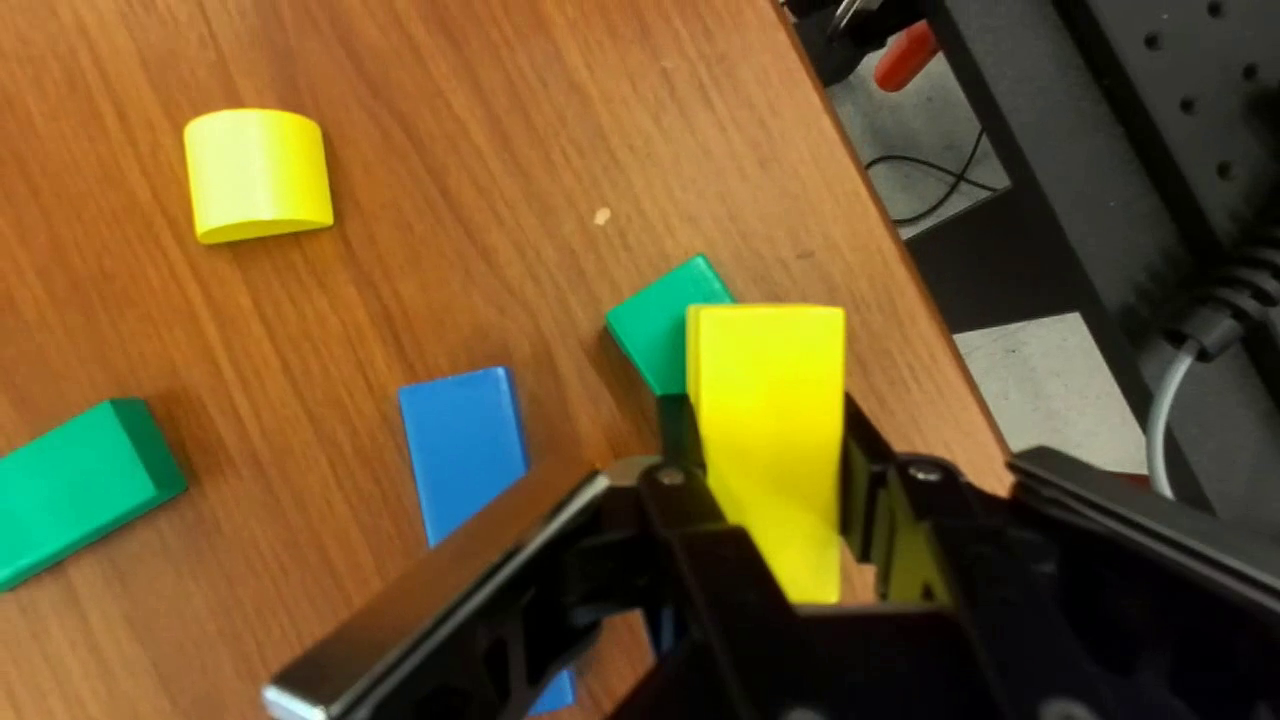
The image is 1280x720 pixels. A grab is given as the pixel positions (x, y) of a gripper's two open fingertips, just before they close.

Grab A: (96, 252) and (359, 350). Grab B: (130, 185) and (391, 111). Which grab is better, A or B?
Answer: B

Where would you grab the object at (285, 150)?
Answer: [[245, 98], [277, 276]]

